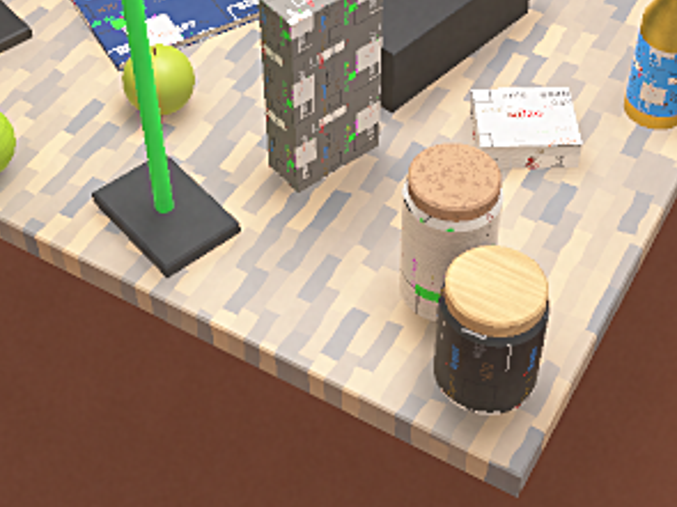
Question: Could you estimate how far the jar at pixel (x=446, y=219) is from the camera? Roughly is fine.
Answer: 848 mm.

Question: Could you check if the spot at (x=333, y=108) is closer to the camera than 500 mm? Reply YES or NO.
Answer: NO.

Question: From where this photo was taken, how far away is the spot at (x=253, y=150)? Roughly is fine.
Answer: 1053 mm.

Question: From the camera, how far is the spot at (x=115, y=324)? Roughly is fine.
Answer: 1948 mm.

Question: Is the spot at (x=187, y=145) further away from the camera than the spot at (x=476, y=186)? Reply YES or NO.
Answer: YES.

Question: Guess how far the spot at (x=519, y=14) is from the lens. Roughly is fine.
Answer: 1154 mm.

